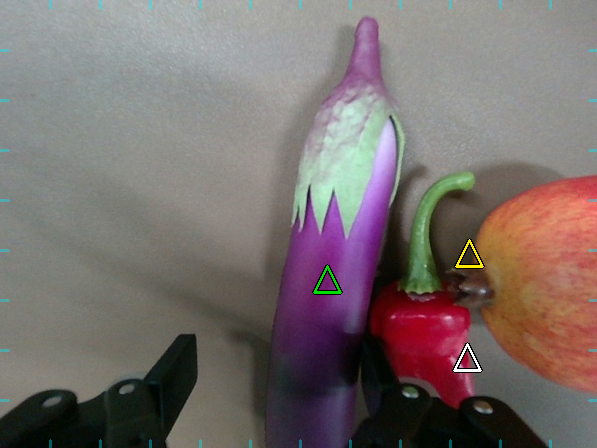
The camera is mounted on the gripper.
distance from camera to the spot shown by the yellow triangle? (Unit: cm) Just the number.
16.3

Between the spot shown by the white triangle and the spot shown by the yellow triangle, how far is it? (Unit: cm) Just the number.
4.6

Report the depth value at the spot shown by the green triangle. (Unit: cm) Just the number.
12.8

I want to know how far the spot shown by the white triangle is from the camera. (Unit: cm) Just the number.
14.1

